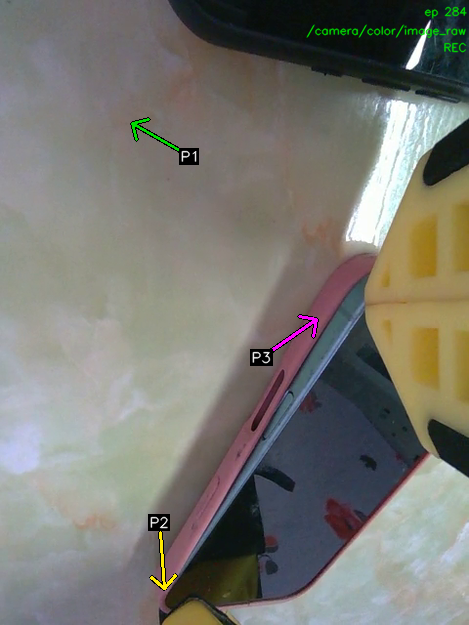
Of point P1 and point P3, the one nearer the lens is point P1.
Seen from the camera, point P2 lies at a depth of 13.6 cm.
